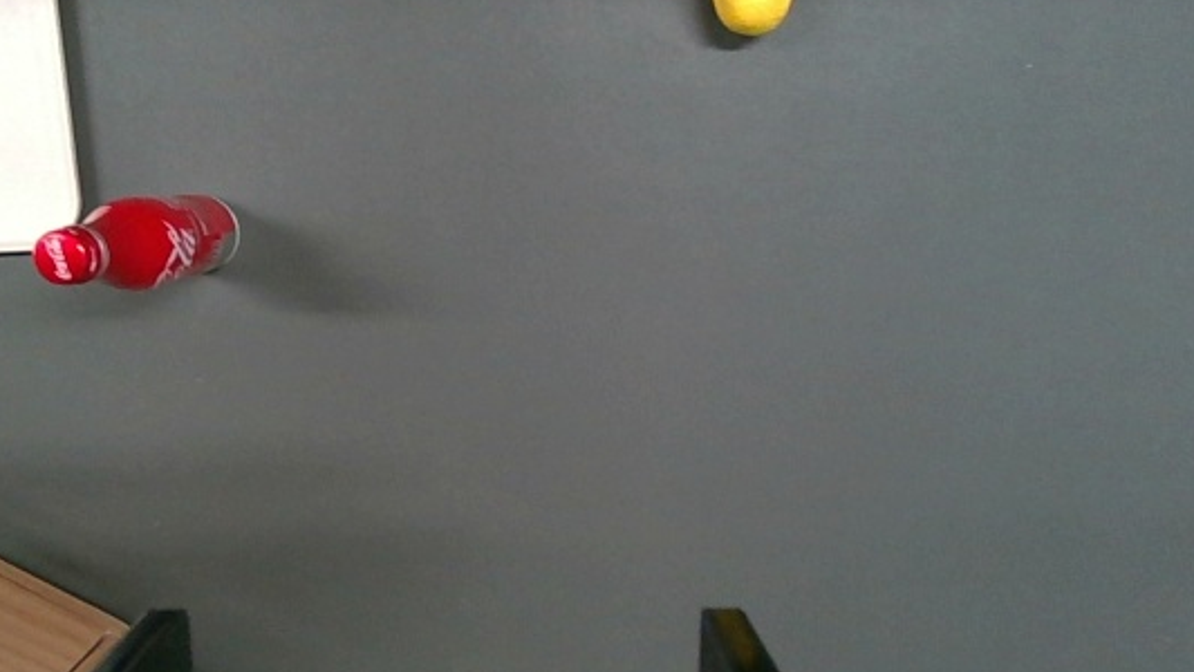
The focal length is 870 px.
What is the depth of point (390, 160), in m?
0.572
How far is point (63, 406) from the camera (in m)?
0.602
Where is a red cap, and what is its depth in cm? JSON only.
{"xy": [68, 256], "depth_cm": 40.6}
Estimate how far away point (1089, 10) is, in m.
0.550
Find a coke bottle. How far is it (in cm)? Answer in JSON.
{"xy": [137, 245], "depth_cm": 43.5}
